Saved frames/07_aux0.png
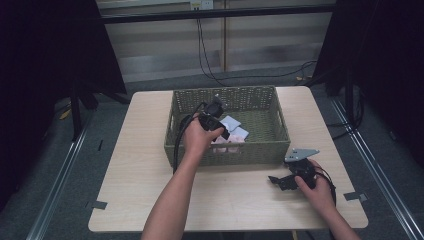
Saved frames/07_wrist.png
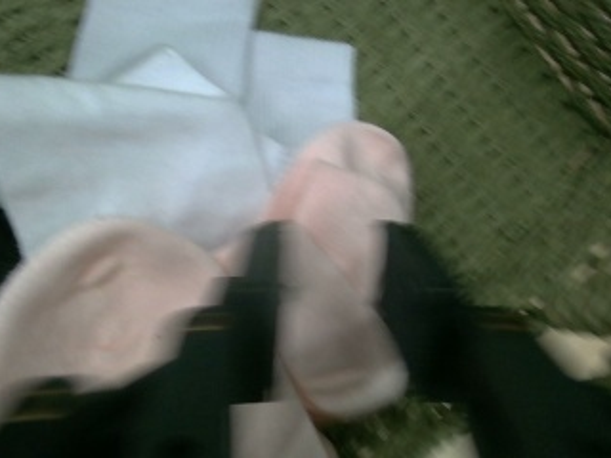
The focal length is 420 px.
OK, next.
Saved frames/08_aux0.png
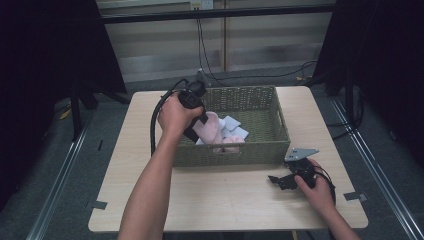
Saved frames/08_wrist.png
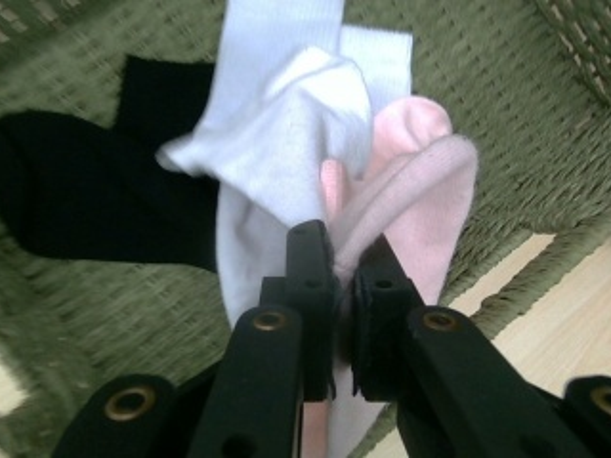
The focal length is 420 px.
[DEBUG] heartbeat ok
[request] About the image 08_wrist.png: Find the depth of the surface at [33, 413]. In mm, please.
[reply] 156 millimeters
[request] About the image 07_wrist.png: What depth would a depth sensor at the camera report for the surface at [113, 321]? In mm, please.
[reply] 113 millimeters
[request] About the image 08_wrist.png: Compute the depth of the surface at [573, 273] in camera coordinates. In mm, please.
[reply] 300 millimeters
